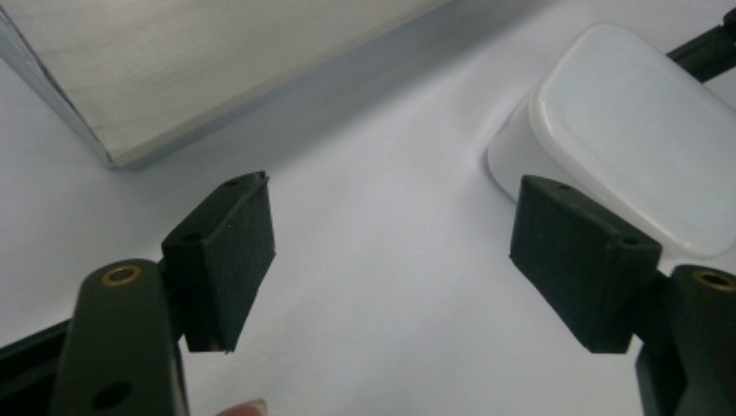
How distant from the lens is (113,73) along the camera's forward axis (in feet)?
0.64

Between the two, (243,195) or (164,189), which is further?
(164,189)

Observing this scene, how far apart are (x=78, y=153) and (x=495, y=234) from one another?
9.16 inches

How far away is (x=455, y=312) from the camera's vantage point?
8.16 inches

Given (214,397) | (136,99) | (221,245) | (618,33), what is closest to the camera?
(221,245)

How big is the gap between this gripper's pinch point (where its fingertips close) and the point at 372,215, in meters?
0.10

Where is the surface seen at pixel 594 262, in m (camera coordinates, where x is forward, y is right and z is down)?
(0.078, 0.047, 0.011)

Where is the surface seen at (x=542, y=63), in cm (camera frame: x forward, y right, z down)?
(29.4, 13.7, -11.4)

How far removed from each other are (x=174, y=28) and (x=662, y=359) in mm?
255

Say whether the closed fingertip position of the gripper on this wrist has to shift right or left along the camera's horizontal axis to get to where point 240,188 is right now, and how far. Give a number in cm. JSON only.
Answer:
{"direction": "left", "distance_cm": 4.2}

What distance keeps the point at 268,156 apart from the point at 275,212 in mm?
34

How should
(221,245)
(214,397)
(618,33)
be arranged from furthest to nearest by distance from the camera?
(618,33) > (214,397) > (221,245)

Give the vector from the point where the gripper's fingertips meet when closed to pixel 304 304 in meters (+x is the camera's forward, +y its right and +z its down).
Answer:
(0.079, -0.042, 0.047)

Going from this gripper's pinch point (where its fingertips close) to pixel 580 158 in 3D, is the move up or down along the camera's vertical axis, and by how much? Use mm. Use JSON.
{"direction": "up", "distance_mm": 26}

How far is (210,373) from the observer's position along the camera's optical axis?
170mm

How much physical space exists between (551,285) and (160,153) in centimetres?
19.4

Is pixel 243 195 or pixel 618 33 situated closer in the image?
pixel 243 195

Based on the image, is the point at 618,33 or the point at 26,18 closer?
the point at 26,18

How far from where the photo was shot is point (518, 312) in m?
0.22

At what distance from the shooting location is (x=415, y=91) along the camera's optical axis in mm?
254

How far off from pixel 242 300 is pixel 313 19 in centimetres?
20.8

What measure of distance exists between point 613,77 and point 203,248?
0.23m

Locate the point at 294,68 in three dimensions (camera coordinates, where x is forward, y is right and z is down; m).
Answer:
(0.224, -0.044, -0.083)

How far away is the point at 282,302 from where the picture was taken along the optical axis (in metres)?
0.19

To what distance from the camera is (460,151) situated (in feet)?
0.81

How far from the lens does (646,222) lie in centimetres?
17.9

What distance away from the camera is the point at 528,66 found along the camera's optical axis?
0.948ft
